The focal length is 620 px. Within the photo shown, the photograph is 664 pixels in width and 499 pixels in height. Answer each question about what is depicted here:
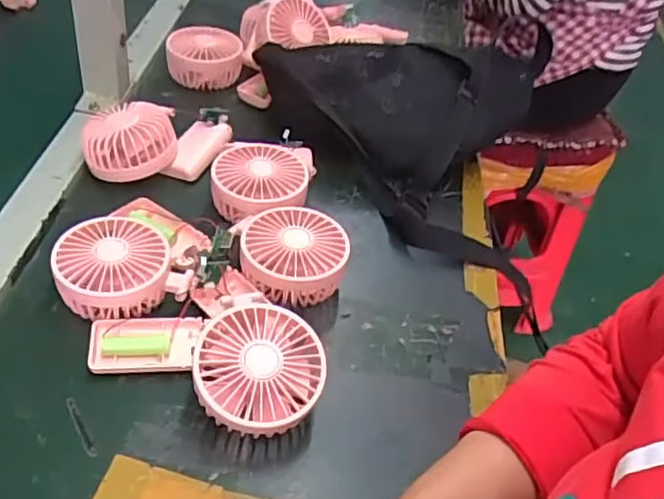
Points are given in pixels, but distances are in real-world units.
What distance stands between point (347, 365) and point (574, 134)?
0.868 meters

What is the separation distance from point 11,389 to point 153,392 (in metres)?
0.097

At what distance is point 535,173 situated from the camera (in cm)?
122.0

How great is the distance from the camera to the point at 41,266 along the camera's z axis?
1.592 feet

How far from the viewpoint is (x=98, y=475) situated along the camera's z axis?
37.4 centimetres

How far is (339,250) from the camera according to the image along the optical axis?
50.5cm

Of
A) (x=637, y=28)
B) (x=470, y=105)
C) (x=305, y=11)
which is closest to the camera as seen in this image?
(x=470, y=105)

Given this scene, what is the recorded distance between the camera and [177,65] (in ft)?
2.331

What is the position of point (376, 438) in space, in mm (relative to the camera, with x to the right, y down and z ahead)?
(31, 133, 428)

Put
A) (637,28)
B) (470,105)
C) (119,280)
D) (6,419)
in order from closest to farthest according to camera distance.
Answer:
(6,419) < (119,280) < (470,105) < (637,28)

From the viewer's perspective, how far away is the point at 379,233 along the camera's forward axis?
1.924 feet

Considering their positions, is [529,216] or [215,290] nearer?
[215,290]

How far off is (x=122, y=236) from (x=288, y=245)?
132mm

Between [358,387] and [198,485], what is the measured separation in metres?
0.139

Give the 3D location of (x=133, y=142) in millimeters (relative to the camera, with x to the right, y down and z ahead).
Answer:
(-183, -97, 566)

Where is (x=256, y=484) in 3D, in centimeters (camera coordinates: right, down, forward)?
(-4.9, 15.3, 38.8)

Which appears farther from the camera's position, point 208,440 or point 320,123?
point 320,123

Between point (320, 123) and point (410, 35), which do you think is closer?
point (320, 123)

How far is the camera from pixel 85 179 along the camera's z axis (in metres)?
0.567

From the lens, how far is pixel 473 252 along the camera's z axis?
1.906ft

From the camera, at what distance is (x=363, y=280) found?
1.764 ft

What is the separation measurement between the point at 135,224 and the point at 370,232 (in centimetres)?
21.8

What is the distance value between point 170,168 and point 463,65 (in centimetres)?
30.2
